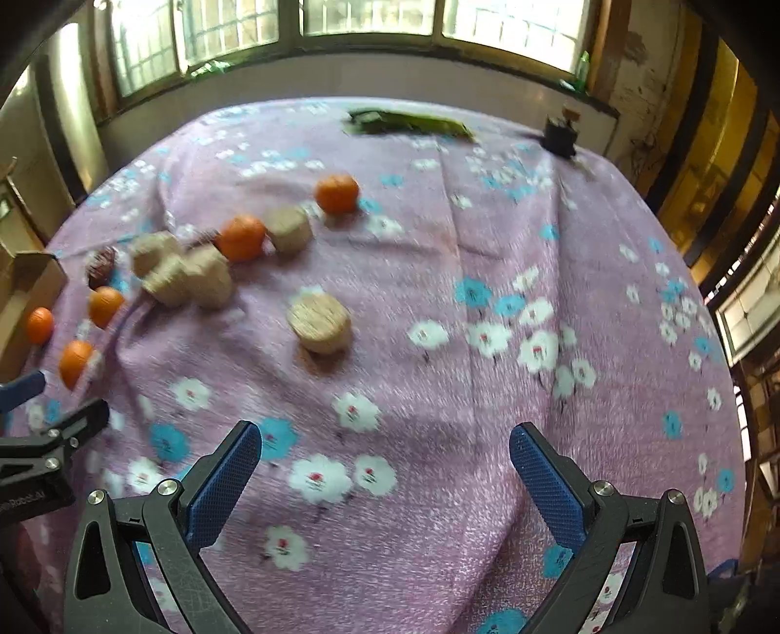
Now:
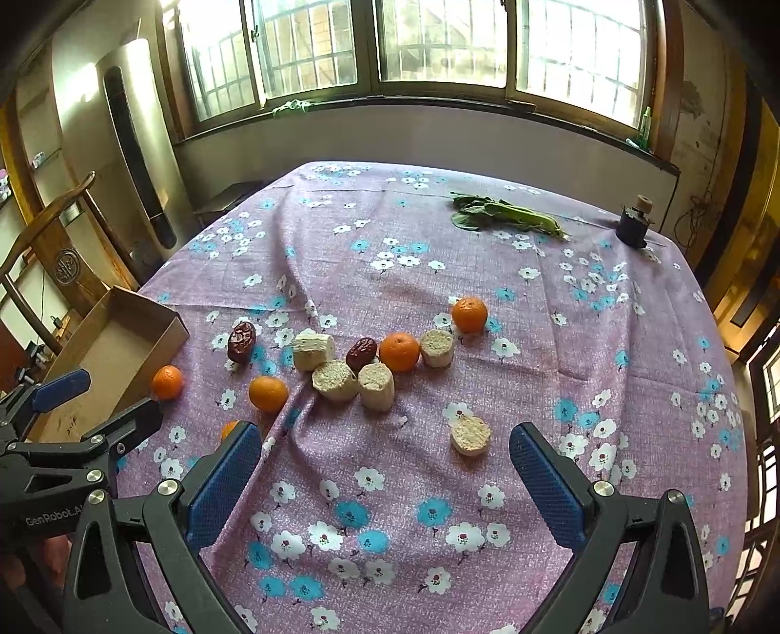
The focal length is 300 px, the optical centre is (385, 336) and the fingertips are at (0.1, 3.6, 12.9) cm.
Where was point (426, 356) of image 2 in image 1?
[274, 238]
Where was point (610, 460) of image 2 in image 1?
[550, 356]
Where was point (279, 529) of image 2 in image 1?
[103, 468]
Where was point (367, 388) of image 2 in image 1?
[188, 274]
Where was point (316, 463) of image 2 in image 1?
[130, 375]
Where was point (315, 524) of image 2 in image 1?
[136, 460]
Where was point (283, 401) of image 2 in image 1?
[114, 310]
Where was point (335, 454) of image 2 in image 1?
[150, 361]
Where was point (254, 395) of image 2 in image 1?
[92, 312]
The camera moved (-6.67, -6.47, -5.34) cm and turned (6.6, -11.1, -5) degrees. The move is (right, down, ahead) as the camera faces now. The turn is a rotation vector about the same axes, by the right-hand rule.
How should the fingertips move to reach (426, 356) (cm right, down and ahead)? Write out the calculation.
Match in image 1: (274, 238)
Lens distortion: too large to triangulate
Depth by eye ≈ 24.6 cm
Right of the camera = (x - centre x) * depth / focal length = (426 - 385) * 24.6 / 300 = 3.4 cm
Down from the camera = (y - centre y) * depth / focal length = (356 - 336) * 24.6 / 300 = 1.6 cm
Offset = (right, down, depth) - fingertips = (3.4, 1.6, 24.6) - (0.1, 3.6, 12.9) = (3.3, -2.0, 11.7) cm
Would closing now pinch that exact spot? no
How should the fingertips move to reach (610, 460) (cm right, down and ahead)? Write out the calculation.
Match in image 1: (550, 356)
Lens distortion: too large to triangulate
Depth by eye ≈ 16.6 cm
Right of the camera ≈ 17.1 cm
Down from the camera ≈ 9.4 cm
Offset = (right, down, depth) - fingertips = (17.1, 9.4, 16.6) - (0.1, 3.6, 12.9) = (17.0, 5.8, 3.7) cm
Would closing now pinch that exact spot? no
